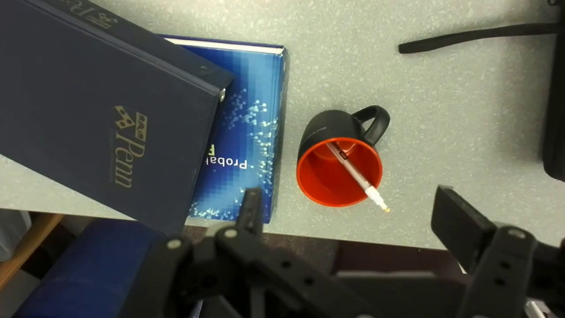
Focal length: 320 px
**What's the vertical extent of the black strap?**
About 2.3cm

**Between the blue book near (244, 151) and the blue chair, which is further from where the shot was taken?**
The blue chair

